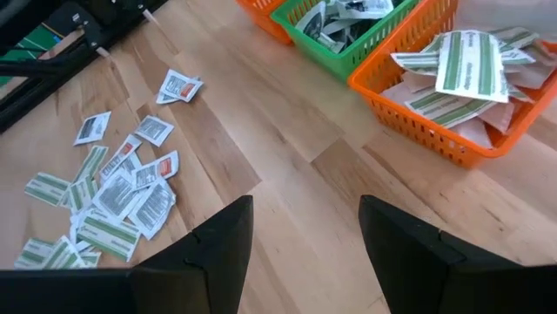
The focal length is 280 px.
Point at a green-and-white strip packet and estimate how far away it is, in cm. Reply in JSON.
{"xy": [47, 187], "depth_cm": 39.0}
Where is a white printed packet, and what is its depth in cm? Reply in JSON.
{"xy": [93, 127], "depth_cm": 41.7}
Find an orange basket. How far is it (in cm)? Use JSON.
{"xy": [376, 75], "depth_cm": 22.8}
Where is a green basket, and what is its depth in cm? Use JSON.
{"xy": [341, 62], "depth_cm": 23.6}
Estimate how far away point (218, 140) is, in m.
0.314
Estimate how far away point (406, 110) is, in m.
0.190
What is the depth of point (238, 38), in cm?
38.9
